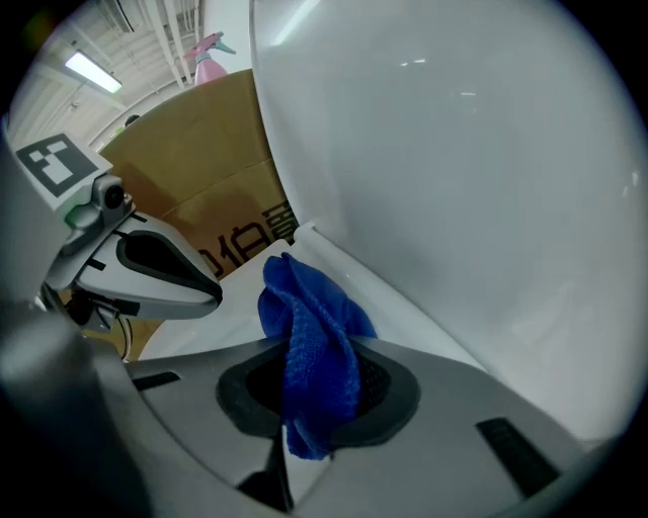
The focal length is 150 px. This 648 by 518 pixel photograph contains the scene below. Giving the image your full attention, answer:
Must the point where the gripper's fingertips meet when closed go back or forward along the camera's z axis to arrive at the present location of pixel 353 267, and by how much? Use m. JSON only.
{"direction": "forward", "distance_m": 0.034}

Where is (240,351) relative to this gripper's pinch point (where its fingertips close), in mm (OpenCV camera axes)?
(-37, -4, -40)

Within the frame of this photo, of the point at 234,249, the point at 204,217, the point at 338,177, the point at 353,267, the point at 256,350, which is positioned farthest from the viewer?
the point at 234,249

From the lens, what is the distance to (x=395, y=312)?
0.343ft

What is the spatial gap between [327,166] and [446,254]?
98mm

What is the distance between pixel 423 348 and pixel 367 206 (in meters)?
0.103

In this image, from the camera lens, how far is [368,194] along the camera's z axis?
0.290 feet

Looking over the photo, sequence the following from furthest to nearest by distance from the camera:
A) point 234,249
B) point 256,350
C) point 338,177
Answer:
point 234,249, point 338,177, point 256,350

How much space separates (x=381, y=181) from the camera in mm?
75

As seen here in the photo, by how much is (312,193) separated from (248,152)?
11.7 cm

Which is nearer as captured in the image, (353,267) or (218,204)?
(353,267)

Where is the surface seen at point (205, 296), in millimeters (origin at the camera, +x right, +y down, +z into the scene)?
(-90, 30, 97)

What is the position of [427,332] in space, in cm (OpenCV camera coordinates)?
(7.1, 5.1, 8.6)

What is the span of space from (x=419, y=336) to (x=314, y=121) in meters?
0.169

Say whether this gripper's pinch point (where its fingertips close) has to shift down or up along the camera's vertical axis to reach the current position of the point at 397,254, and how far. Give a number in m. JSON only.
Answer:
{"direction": "up", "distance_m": 0.055}

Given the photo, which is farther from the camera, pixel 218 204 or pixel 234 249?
pixel 234 249

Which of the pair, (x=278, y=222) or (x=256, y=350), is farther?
(x=278, y=222)

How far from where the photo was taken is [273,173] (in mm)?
202

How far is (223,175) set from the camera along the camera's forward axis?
0.548 feet

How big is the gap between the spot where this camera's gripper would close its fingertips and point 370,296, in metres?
0.052

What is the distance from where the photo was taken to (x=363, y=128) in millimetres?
64

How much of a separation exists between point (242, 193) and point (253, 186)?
1.9 centimetres

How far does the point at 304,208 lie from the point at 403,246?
0.139m

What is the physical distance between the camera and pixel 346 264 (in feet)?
0.481

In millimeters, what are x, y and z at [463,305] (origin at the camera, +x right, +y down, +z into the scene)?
(72, 25, 61)

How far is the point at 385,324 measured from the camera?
105 mm

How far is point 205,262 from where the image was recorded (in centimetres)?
11.8
